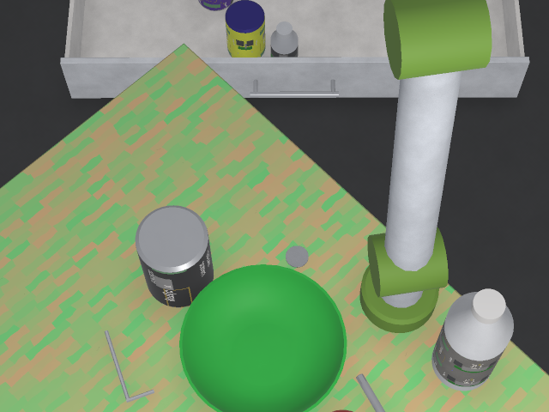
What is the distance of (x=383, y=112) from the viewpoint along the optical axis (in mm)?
2169

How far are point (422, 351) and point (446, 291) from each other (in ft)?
0.244

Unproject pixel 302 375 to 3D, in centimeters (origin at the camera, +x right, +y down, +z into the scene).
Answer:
(2.9, 17.8, 119.4)

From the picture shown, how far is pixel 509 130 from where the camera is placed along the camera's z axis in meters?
2.151

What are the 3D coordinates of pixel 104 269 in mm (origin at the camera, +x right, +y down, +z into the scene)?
(-187, 70, 1251)

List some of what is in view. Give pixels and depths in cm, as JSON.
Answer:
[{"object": "coin", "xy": [297, 256], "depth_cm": 125.4}, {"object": "hex key", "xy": [120, 373], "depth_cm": 119.7}]

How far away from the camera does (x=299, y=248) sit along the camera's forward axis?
49.53 inches

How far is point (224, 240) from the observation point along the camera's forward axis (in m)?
1.265

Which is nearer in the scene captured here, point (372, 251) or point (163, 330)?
point (372, 251)

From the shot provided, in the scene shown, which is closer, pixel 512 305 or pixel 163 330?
pixel 163 330

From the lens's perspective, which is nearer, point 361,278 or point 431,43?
point 431,43

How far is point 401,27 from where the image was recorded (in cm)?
83.0

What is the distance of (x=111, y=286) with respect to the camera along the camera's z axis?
1243mm

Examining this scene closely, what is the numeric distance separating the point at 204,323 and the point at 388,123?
1.038 meters

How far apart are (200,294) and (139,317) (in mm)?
82

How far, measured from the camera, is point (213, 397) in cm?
116.3

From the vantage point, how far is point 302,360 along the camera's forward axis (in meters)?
1.201

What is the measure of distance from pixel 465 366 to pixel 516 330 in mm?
898
